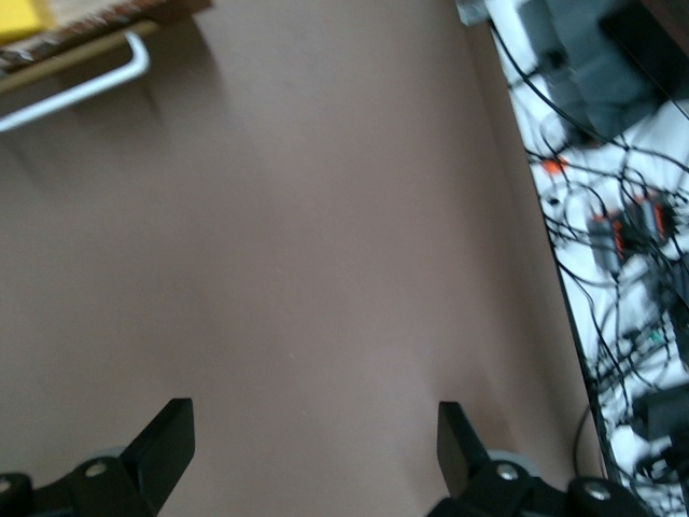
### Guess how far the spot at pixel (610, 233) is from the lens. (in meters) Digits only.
0.662

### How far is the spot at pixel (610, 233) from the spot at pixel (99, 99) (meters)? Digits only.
0.759

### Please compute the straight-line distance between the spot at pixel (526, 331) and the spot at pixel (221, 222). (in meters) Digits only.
0.523

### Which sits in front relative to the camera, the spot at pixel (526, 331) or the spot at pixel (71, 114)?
spot at pixel (71, 114)

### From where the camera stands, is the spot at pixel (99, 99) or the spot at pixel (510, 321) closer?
spot at pixel (99, 99)

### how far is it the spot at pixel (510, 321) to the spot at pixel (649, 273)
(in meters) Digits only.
0.247

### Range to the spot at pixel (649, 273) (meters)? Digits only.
0.690

